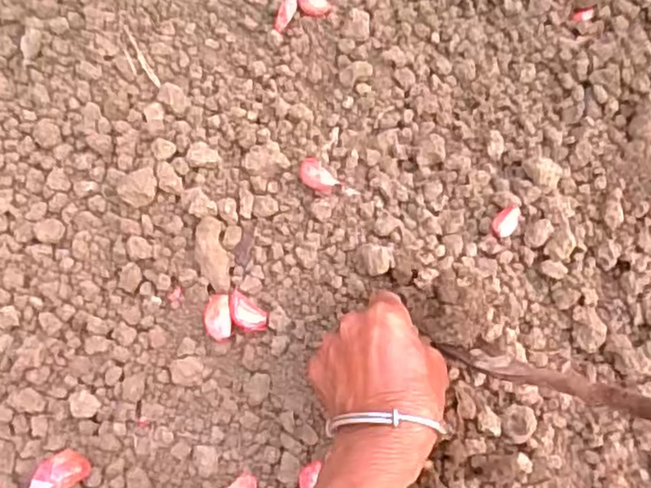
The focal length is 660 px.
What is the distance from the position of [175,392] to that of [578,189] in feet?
1.094

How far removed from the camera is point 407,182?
50.2cm

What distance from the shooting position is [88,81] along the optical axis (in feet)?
1.741

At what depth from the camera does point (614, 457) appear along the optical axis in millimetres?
442

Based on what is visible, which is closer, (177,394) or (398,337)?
(398,337)

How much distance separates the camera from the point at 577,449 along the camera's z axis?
17.72 inches

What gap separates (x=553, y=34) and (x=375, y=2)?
0.483ft

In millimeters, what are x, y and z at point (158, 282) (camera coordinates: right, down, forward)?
(-122, 28, 485)

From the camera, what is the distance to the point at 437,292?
453 mm

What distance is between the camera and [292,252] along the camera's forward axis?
488mm

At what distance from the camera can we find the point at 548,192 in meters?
0.495

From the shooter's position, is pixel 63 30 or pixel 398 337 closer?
pixel 398 337

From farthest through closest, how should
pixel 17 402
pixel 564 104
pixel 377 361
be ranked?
pixel 564 104 > pixel 17 402 > pixel 377 361

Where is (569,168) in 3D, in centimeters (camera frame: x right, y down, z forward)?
(18.7, -5.8, 50.8)

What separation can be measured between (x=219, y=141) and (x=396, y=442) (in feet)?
0.889

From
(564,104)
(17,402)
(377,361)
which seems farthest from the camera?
(564,104)

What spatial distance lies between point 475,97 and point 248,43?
0.615 feet

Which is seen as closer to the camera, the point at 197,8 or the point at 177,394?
the point at 177,394

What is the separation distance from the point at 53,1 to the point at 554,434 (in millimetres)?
519

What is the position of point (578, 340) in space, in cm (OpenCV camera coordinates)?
(17.7, 6.7, 46.4)

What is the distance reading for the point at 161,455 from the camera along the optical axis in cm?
45.1

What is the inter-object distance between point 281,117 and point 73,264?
192mm

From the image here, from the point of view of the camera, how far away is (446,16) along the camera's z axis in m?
0.544
